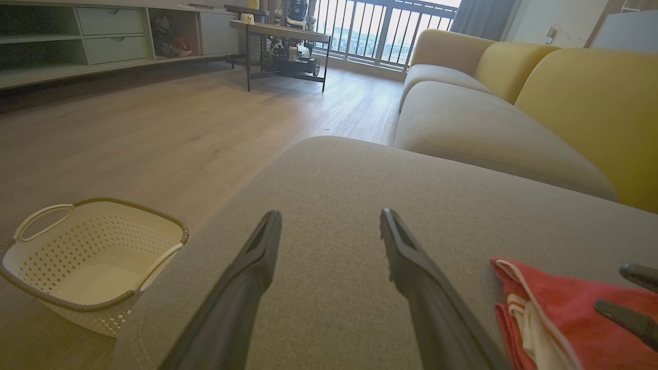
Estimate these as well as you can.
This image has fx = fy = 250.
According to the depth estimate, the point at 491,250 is 26.9 centimetres from the camera.
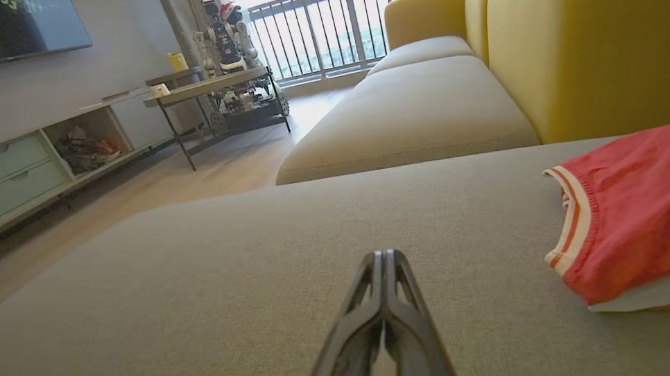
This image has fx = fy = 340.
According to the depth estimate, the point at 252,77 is 224.8 centimetres from the camera.
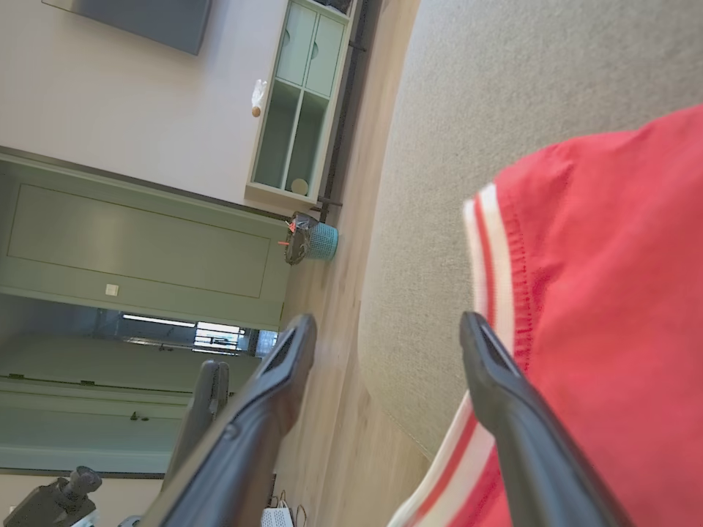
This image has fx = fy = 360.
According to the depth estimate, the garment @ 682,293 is 9.3 centimetres from the camera.
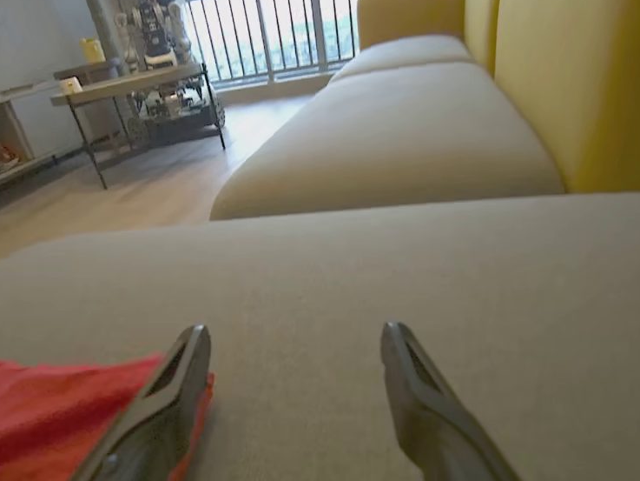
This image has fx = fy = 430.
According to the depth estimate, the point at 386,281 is 33.3 centimetres from the camera.
